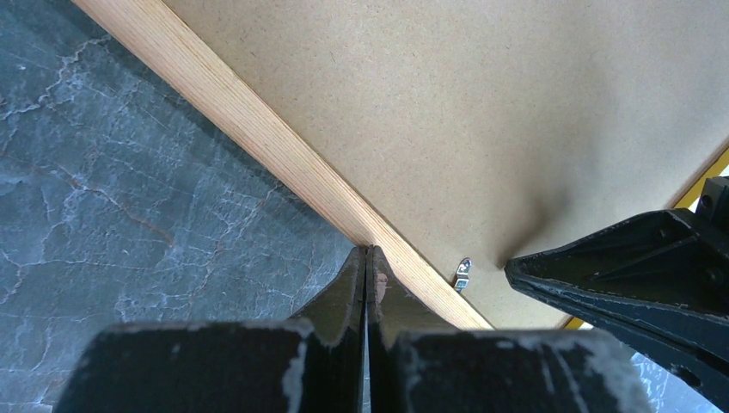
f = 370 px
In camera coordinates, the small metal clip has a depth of 19 cm.
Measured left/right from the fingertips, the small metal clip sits 5 cm to the right.
